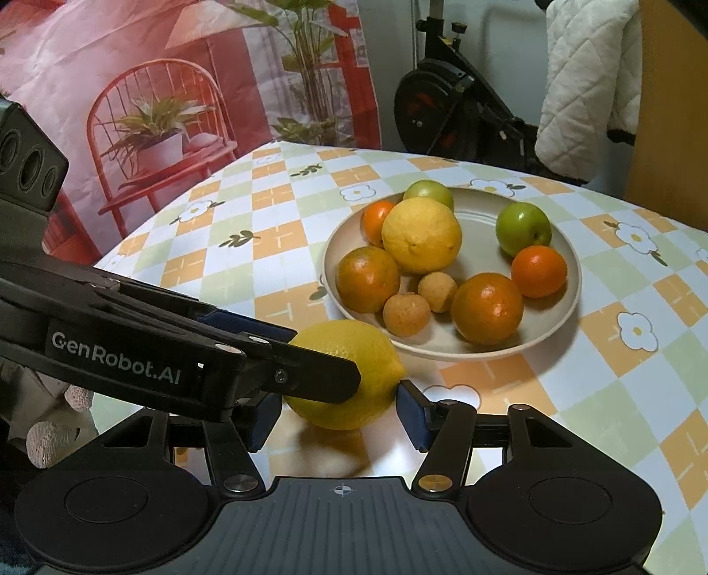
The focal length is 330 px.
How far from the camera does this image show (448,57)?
2.840 ft

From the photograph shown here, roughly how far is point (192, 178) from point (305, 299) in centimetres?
84.7

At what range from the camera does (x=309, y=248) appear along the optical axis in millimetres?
311

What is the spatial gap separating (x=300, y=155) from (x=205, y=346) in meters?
0.51

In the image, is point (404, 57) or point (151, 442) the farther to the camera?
point (404, 57)

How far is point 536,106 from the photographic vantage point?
3.063ft

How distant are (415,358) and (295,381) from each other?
0.356 feet

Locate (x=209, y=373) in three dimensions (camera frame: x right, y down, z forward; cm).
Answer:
(-3.4, 1.7, 8.0)

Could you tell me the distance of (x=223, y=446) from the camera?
0.231 feet

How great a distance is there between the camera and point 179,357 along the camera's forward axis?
0.07 m

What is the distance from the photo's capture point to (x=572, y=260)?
0.20 meters

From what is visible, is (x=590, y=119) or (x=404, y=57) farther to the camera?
(x=404, y=57)

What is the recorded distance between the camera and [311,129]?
38.14 inches

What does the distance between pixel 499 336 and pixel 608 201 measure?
0.31 metres

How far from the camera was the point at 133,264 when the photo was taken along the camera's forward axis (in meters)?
0.37

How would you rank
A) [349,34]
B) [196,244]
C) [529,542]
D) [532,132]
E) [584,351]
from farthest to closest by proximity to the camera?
[349,34] → [532,132] → [196,244] → [584,351] → [529,542]

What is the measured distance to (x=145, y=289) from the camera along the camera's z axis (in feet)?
0.46

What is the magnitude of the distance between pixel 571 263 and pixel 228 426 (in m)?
0.24

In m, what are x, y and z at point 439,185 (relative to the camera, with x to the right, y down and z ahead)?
(0.086, -0.108, 0.264)

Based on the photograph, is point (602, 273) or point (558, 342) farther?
point (602, 273)

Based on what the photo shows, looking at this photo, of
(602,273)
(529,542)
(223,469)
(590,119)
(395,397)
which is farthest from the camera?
(590,119)

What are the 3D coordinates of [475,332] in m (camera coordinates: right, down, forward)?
(0.079, 0.013, 0.181)

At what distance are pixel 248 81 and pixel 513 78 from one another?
1007 millimetres
